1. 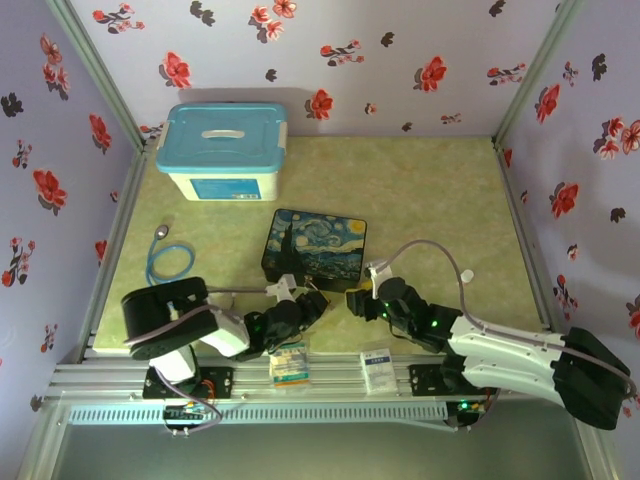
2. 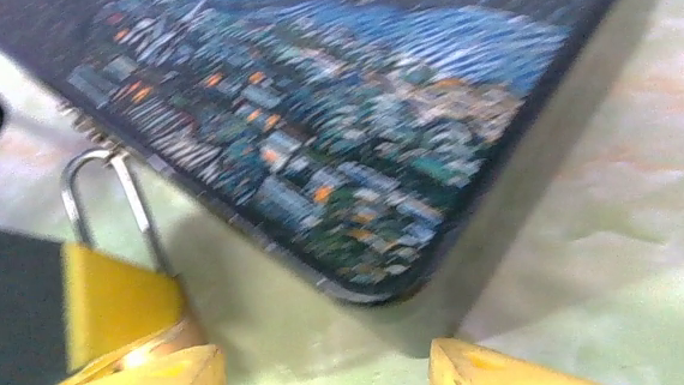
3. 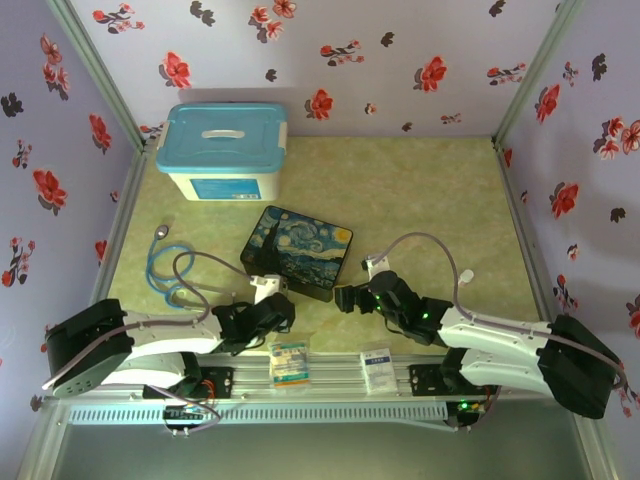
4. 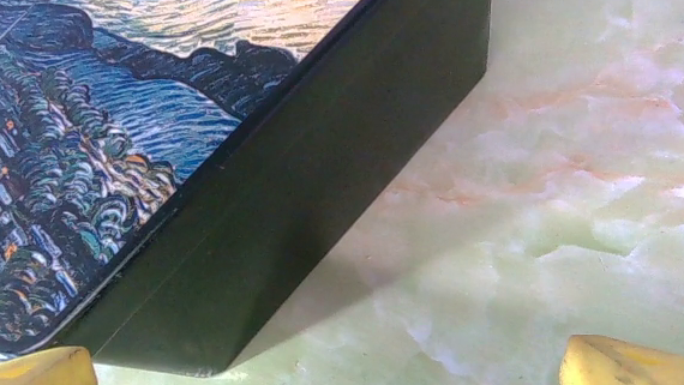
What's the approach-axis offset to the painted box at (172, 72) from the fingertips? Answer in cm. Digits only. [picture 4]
4.9
